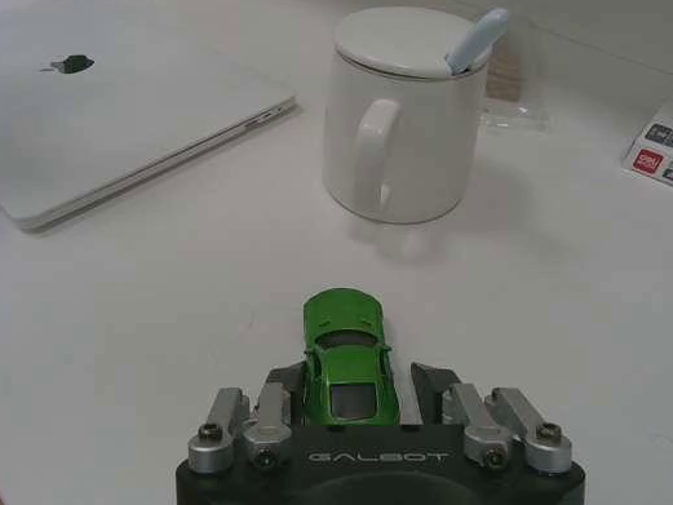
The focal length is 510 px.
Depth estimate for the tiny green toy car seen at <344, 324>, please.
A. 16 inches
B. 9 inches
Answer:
B. 9 inches
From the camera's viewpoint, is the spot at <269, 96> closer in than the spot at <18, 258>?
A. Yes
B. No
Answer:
B. No
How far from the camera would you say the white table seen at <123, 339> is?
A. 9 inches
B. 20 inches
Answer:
A. 9 inches
